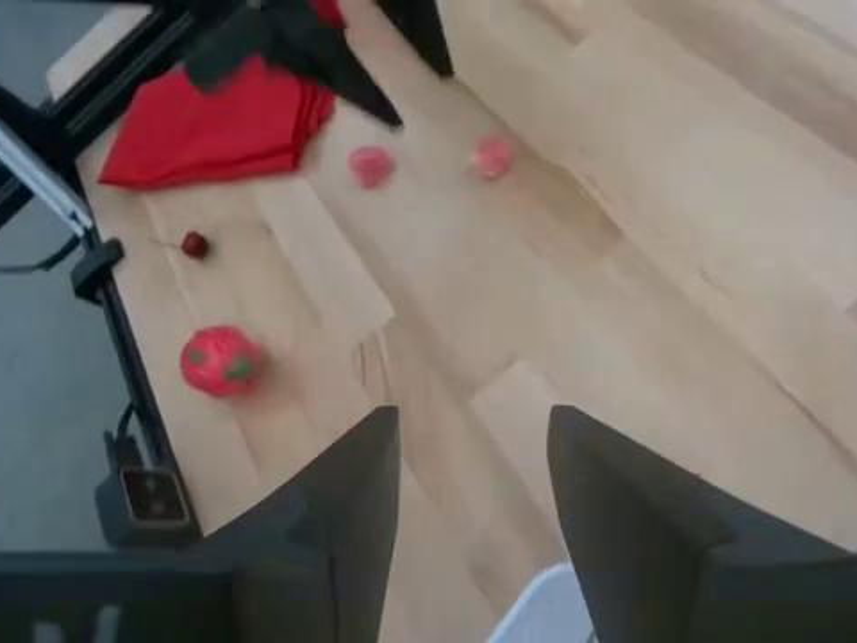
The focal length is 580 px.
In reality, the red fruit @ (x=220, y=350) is 5.2 cm wide.
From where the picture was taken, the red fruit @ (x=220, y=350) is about 38.1 cm away.
